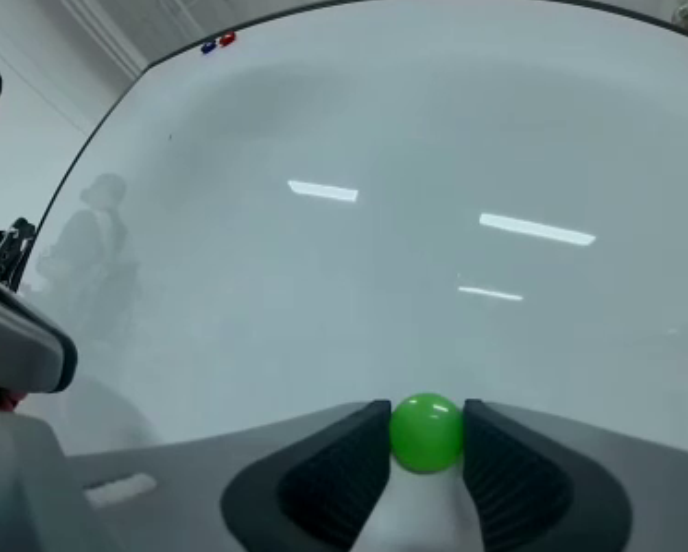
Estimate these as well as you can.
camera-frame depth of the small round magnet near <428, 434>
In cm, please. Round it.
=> 10 centimetres from the camera.
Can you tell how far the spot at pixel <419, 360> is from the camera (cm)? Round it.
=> I'd estimate 11 centimetres.
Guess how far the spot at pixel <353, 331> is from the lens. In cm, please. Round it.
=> 13 centimetres from the camera.
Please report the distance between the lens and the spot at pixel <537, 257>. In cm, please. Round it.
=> 10 centimetres from the camera.
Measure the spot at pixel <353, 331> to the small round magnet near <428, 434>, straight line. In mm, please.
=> I'd say 55 millimetres.
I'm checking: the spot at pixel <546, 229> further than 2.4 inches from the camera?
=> Yep.
